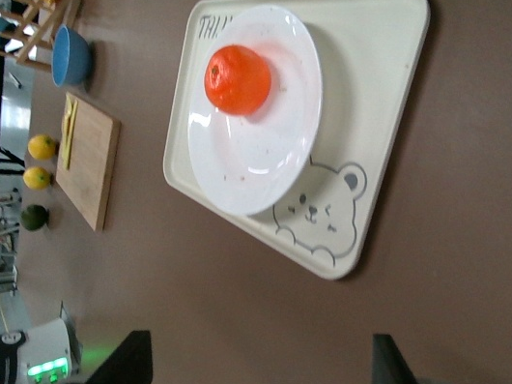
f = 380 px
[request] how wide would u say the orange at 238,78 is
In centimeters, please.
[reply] 7.2
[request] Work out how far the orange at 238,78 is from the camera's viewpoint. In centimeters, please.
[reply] 38.9
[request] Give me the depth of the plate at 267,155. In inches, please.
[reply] 17.0
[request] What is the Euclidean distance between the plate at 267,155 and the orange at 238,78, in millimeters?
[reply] 90
